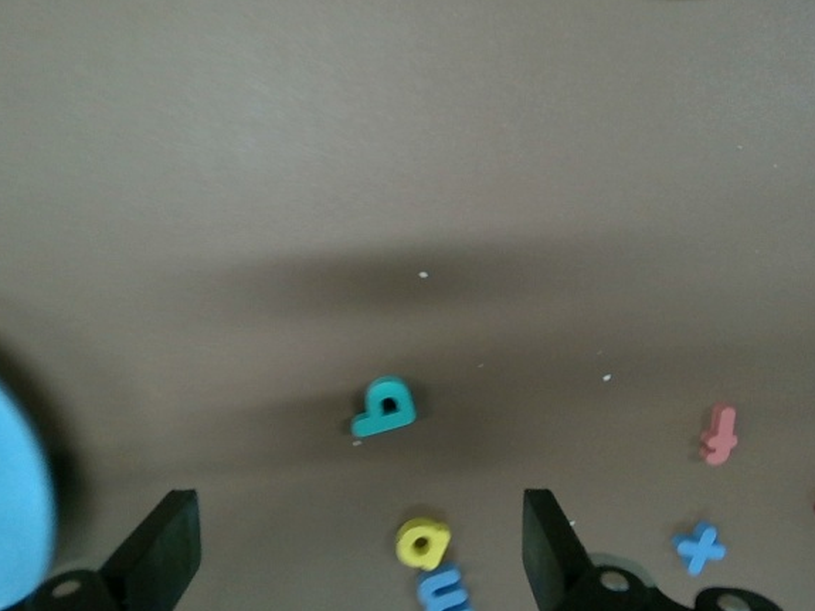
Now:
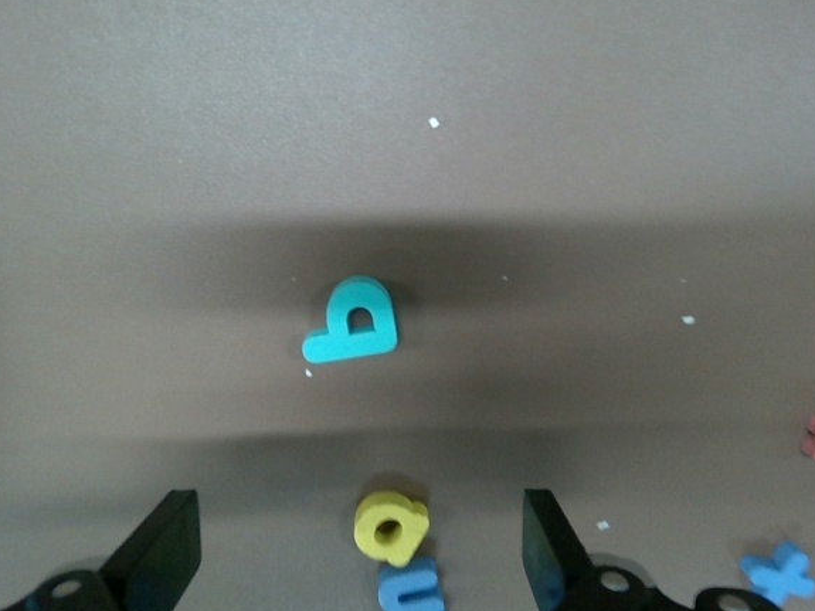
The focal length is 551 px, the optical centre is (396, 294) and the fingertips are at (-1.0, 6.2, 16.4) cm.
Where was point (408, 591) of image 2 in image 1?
[440, 587]
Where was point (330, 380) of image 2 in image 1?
[372, 447]
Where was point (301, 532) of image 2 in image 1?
[359, 554]
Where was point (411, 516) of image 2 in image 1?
[437, 533]
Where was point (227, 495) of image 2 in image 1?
[305, 534]
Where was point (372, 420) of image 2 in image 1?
[403, 469]
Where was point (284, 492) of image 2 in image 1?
[345, 527]
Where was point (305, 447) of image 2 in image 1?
[358, 494]
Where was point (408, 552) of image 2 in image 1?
[437, 559]
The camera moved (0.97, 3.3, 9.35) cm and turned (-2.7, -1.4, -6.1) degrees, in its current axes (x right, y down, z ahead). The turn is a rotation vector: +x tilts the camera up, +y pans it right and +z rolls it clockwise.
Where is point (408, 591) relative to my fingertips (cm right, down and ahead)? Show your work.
In image 1: (440, 587)
Lens distortion: small
Without the rotation = (440, 587) rotated by (2.7, 1.4, 6.1) degrees = (423, 559)
Disparity in y = 559 - 591 = -32 px
Pixels from centre = 559 - 294 = 265 px
Depth = (focal length * move down - pixels from centre * move ahead) / disparity = (551 * 3.3 - 265 * 9.35) / (-32) = (1818.3 - 2477.75) / (-32) = -659.45 / (-32) = 20.6 cm
Right of the camera = (x - centre x) * depth / focal length = (408 - 396) * 20.6 / 551 = 0.4 cm
Down from the camera = (y - centre y) * depth / focal length = (591 - 294) * 20.6 / 551 = 11.1 cm
From the fingertips = (right, down, depth) - fingertips = (0.4, 11.1, 20.6) - (-1.0, 6.2, 16.4) = (1.4, 4.9, 4.2) cm
If I closed now, would that point be between the fingertips? no
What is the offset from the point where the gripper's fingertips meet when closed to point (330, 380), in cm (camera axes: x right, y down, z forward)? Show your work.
In image 1: (372, 447)
Lens distortion: small
Without the rotation = (372, 447) rotated by (2.7, 1.4, 6.1) degrees = (371, 417)
Disparity in x = 371 - 330 = 41 px
Pixels from centre = 371 - 396 = -25 px
Depth = (focal length * move right - pixels from centre * move ahead) / disparity = (551 * 0.97 - (-25) * 9.35) / 41 = (534.47 - (-233.75)) / 41 = 768.22 / 41 = 18.7 cm
Right of the camera = (x - centre x) * depth / focal length = (330 - 396) * 18.7 / 551 = -2.2 cm
Down from the camera = (y - centre y) * depth / focal length = (380 - 294) * 18.7 / 551 = 2.9 cm
From the fingertips = (right, down, depth) - fingertips = (-2.2, 2.9, 18.7) - (-1.0, 6.2, 16.4) = (-1.2, -3.3, 2.3) cm
If I closed now, would that point be between the fingertips? no
